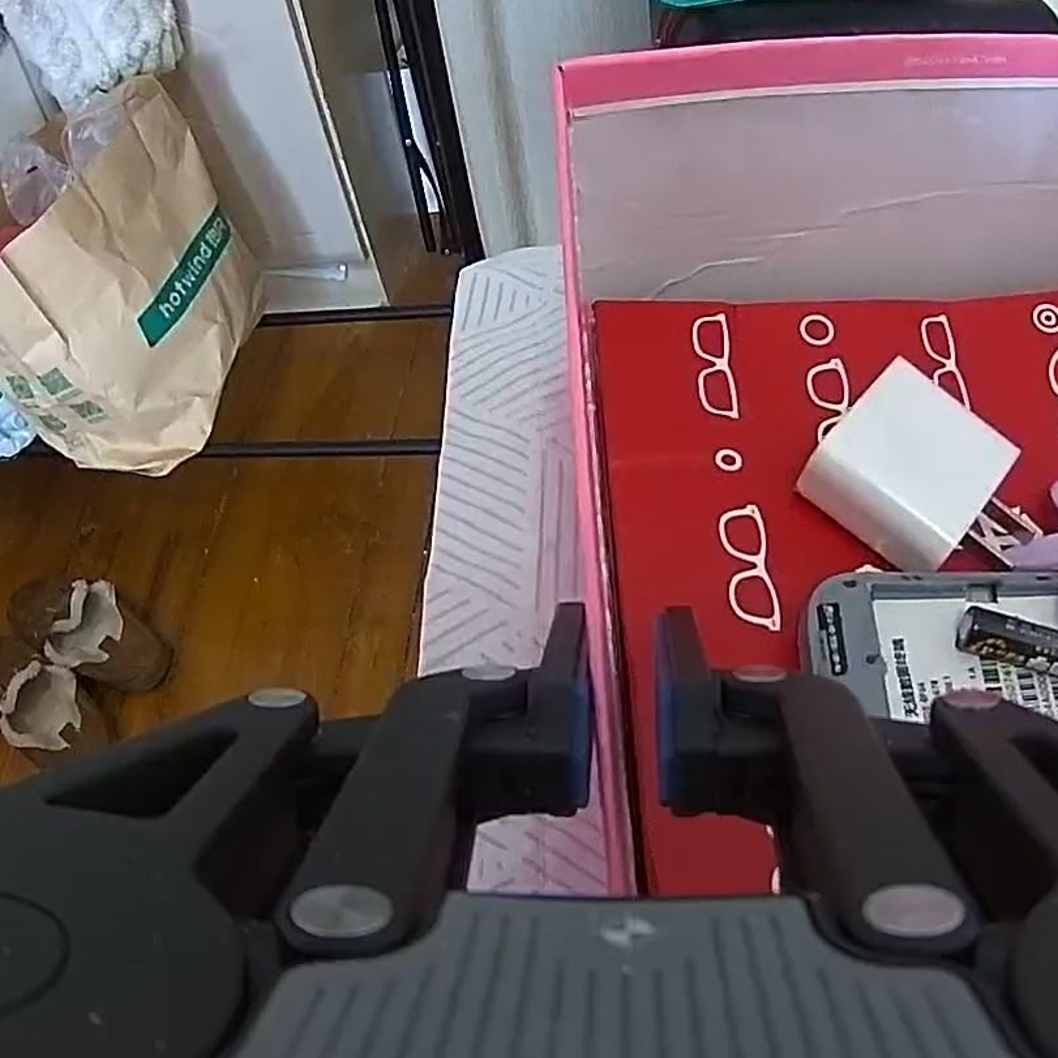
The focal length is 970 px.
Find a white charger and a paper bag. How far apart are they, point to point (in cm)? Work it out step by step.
White charger: at (908, 462), depth ≈ 23.0 cm
Paper bag: at (112, 329), depth ≈ 87.9 cm
Gap across the image ≈ 58.3 cm
Depth gap = 87.9 − 23.0 = 64.9 cm
Total distance = √(gap across the image² + depth gap²) = √(58.3² + 64.9²) = 87.2 cm
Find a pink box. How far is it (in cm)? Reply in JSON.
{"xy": [895, 61], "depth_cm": 23.8}
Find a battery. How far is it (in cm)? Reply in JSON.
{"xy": [1045, 645], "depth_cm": 20.2}
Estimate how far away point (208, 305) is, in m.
0.998
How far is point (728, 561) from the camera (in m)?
0.228
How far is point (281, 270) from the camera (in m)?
1.322
